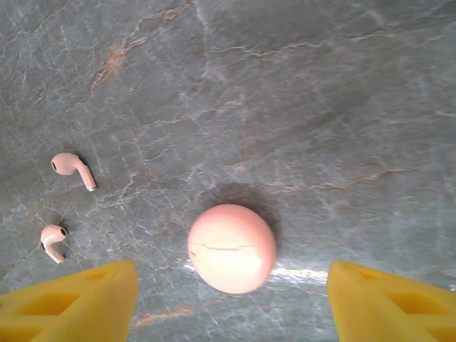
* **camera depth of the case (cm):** 14
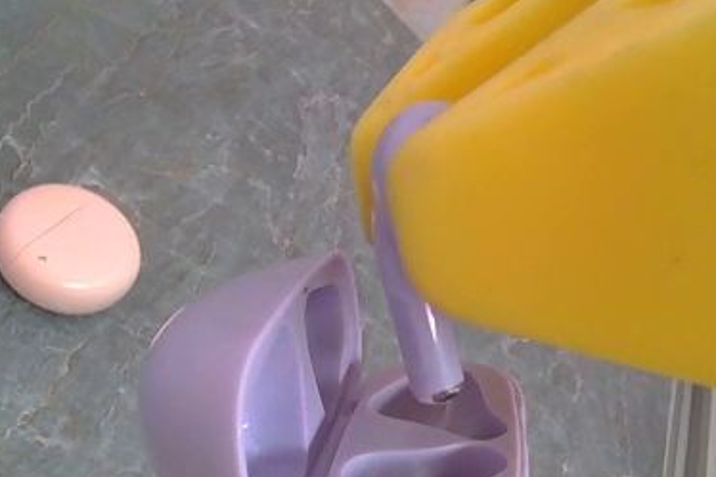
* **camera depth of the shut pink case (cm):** 26
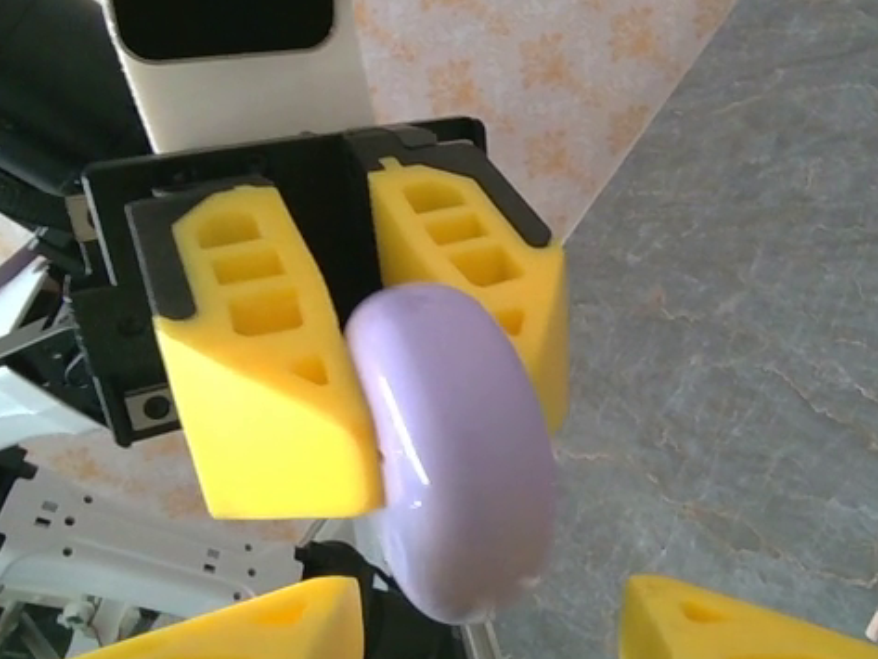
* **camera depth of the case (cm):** 9
